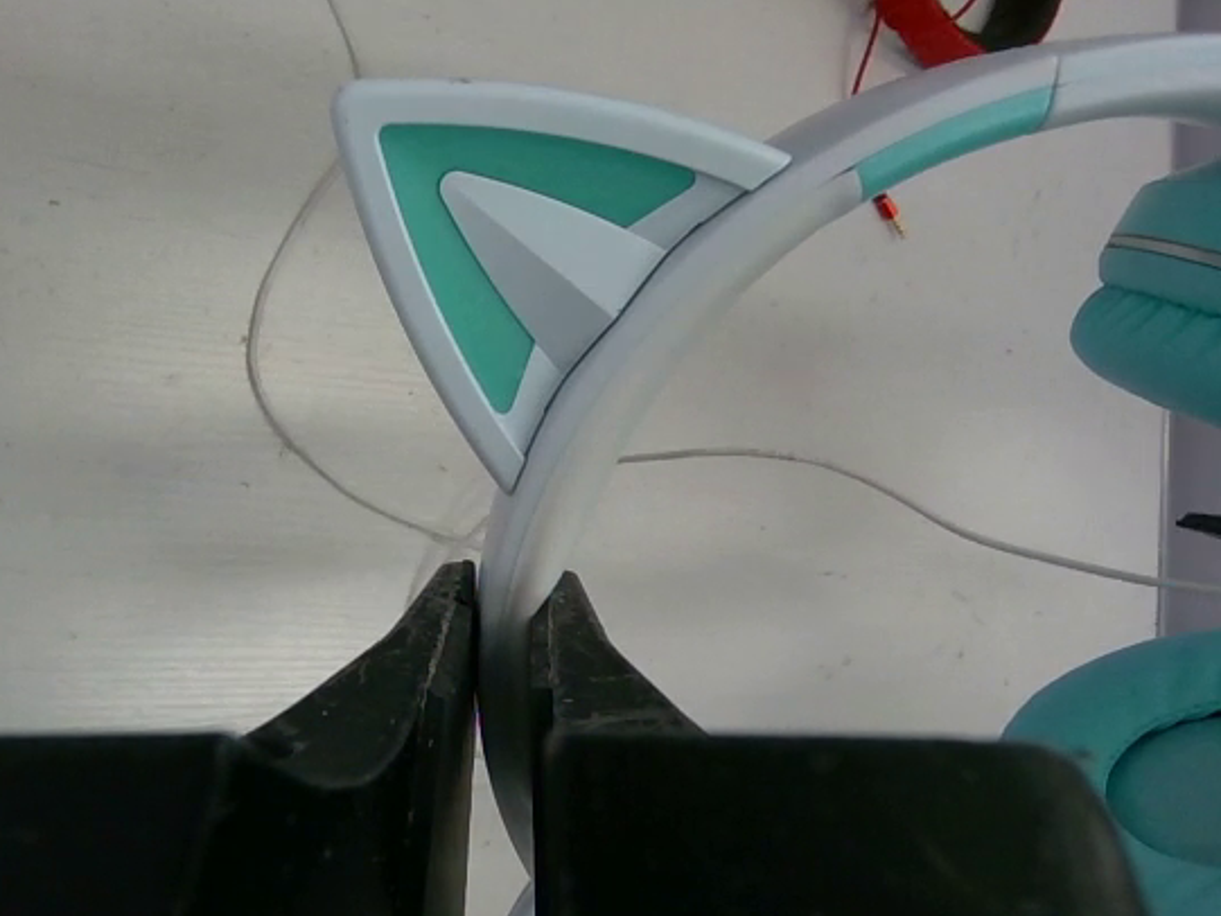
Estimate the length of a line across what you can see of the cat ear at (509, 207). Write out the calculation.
Physical size ≈ 4.0 cm
Opposite edges: (361, 82), (625, 305)
Size in pixels = √((625 − 361)² + (305 − 82)²) = 346 px
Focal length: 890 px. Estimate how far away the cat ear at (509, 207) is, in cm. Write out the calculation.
Depth = focal length × physical size / size in pixels = 890 × 4.0 / 346 = 10.3 cm
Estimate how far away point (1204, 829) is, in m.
0.15
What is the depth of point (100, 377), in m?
0.31
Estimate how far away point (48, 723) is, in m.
0.31
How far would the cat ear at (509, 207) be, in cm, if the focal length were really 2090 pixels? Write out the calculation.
Depth = focal length × physical size / size in pixels = 2090 × 4.0 / 346 = 24.2 cm
